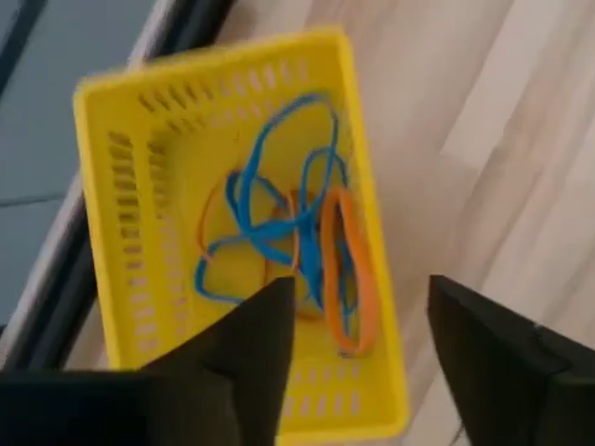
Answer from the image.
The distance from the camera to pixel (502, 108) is 19.2 cm.
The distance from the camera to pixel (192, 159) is 21.7 cm.
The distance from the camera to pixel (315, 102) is 19.6 cm.
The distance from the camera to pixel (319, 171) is 20.6 cm.
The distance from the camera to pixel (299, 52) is 15.6 cm.
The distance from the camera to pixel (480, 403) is 7.5 cm.
